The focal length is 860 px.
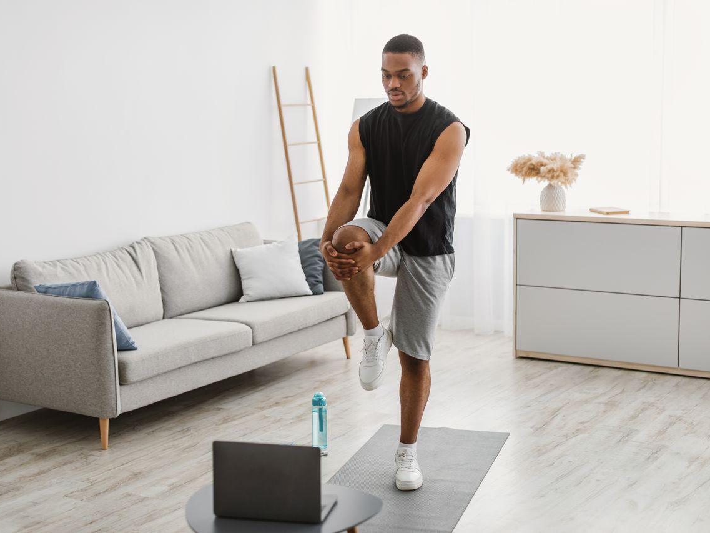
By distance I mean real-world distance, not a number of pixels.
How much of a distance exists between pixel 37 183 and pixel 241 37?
6.13 feet

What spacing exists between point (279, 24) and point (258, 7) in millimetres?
235

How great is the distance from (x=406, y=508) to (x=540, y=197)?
8.98ft

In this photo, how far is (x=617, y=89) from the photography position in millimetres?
5483

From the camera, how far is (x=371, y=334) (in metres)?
3.21

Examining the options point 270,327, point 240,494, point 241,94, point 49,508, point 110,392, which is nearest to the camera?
point 240,494

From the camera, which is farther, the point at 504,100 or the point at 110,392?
the point at 504,100

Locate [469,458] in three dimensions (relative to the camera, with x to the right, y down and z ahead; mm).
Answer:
(477, 800, 3607)

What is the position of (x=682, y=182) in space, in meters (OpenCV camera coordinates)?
(2.01, -0.51, 5.31)

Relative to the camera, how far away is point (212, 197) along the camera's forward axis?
17.8 feet

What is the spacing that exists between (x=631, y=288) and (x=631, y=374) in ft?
1.58

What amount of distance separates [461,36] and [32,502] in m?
4.17

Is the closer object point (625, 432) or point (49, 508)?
point (49, 508)

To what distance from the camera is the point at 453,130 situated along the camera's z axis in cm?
305

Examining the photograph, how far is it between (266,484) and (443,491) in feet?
4.21

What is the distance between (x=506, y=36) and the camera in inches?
227

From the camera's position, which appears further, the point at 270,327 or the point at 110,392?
the point at 270,327

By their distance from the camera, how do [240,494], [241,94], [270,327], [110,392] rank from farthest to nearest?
[241,94], [270,327], [110,392], [240,494]

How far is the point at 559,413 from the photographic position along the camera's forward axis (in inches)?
165

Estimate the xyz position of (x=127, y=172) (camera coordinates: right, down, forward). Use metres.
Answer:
(-1.27, -0.52, 4.80)

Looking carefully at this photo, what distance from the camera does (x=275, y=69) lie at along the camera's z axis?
19.1ft

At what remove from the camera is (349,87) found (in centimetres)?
653

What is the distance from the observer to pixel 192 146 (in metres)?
5.23
